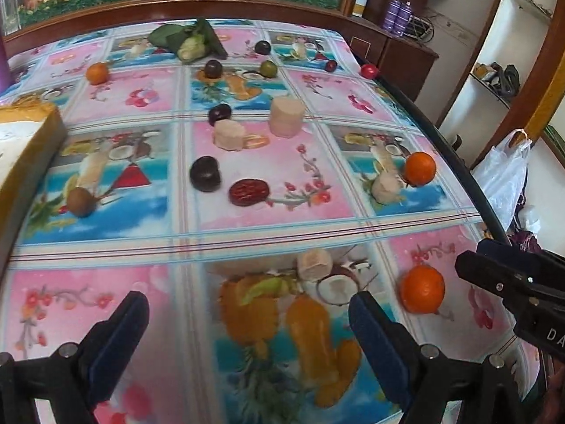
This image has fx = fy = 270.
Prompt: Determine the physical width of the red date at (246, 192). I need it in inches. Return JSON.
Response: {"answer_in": 0.8}

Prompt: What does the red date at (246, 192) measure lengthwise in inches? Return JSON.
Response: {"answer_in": 1.2}

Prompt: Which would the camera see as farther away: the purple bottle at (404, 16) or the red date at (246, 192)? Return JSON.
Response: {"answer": "purple bottle"}

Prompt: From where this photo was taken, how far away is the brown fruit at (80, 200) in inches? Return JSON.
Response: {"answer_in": 6.4}

